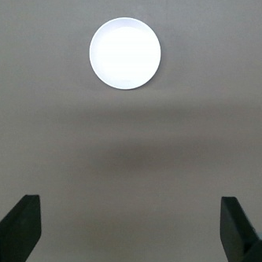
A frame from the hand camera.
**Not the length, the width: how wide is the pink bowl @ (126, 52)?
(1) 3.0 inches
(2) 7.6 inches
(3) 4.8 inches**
(3)

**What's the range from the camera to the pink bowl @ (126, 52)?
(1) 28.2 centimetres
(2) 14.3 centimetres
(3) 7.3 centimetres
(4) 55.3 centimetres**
(4)

